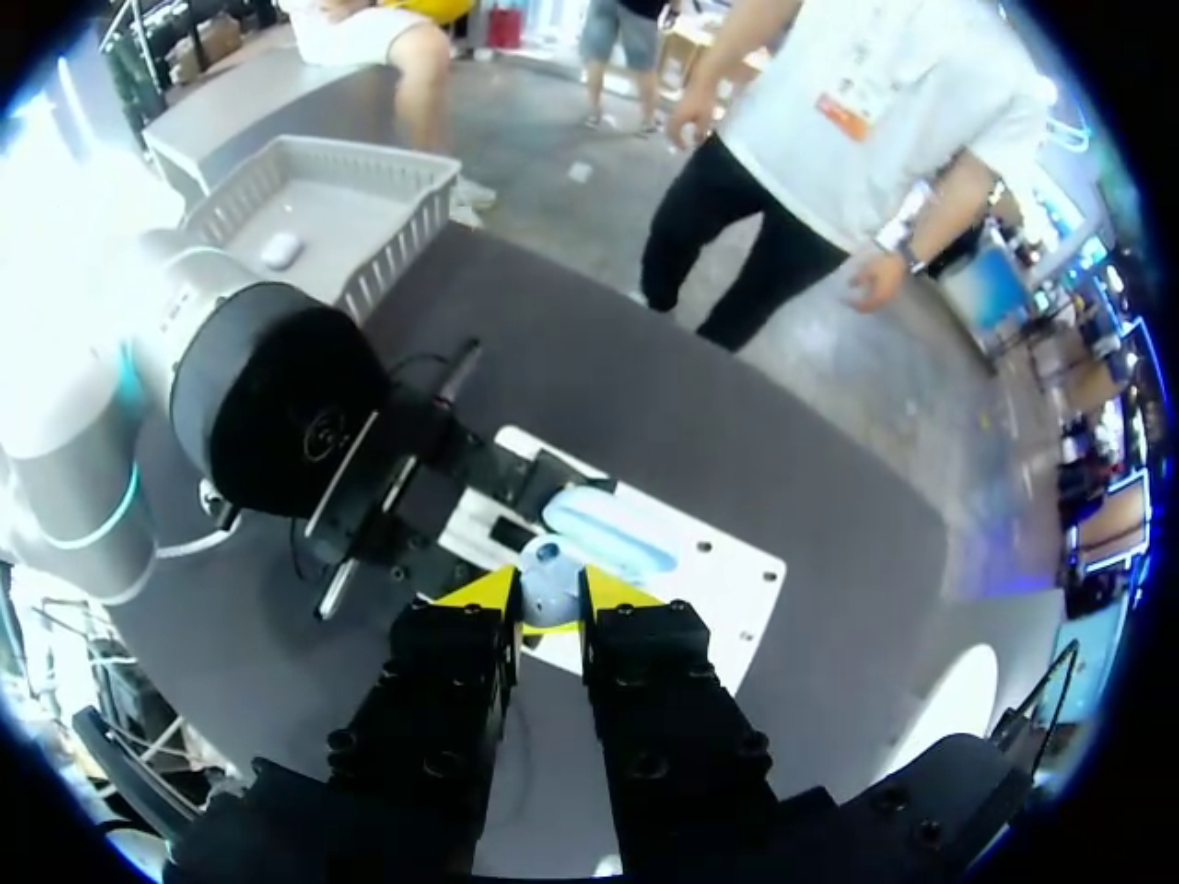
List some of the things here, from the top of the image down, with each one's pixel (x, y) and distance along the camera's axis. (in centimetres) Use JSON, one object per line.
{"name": "white plastic basket", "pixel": [361, 214], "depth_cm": 37.1}
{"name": "white computer mouse", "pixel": [280, 249], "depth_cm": 32.1}
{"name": "light blue plastic object", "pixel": [610, 535], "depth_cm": 12.1}
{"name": "light blue plastic object", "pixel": [549, 566], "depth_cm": 12.4}
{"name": "white metal plate", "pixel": [734, 586], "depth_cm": 30.3}

